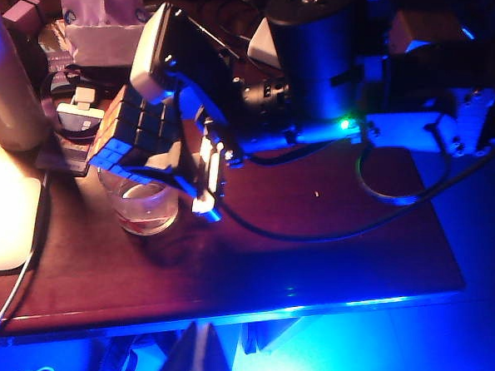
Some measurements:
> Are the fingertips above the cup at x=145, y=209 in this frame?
no
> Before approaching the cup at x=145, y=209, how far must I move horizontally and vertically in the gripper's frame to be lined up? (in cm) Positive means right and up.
[-9.1, -14.2]
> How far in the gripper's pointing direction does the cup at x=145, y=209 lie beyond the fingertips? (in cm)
26.4
